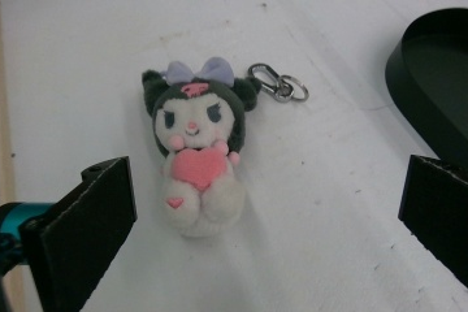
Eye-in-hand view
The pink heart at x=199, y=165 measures 0.03 metres across.
